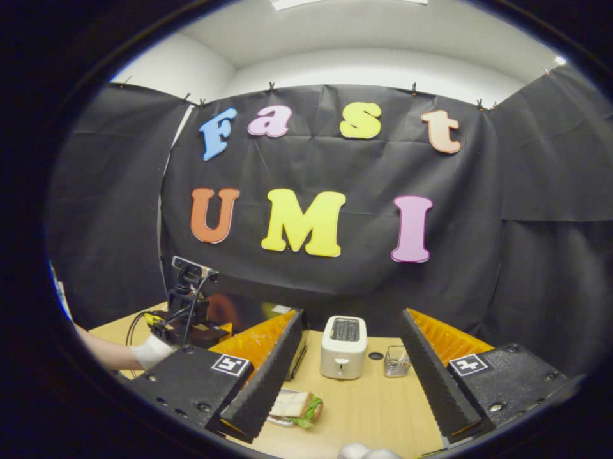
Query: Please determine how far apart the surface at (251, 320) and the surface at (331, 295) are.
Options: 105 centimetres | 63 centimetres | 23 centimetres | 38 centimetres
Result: 38 centimetres
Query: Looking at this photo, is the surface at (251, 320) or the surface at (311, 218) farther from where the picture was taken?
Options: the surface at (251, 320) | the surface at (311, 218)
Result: the surface at (311, 218)
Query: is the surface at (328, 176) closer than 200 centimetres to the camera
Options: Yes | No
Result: Yes
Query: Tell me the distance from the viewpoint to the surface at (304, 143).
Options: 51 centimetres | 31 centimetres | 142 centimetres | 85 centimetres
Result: 85 centimetres
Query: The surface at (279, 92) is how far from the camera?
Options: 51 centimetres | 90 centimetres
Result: 90 centimetres
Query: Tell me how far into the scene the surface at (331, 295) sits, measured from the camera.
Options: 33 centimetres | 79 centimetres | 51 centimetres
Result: 79 centimetres
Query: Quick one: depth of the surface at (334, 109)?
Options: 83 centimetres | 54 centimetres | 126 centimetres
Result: 83 centimetres
